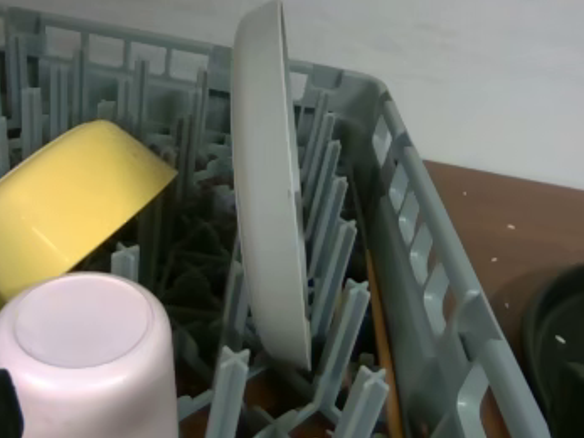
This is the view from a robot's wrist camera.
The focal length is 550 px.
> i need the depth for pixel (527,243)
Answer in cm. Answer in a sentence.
Pixel (527,243) is at a depth of 50.9 centimeters.
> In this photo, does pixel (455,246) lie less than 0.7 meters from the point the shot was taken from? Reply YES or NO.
YES
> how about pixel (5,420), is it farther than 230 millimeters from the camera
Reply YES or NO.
NO
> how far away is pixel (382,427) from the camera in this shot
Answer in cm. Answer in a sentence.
From where the picture was taken, pixel (382,427) is about 28.3 centimeters away.
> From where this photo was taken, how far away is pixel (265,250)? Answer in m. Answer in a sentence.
Pixel (265,250) lies at roughly 0.202 meters from the camera.
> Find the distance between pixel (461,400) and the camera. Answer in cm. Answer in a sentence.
The z-distance from the camera to pixel (461,400) is 24.3 centimeters.
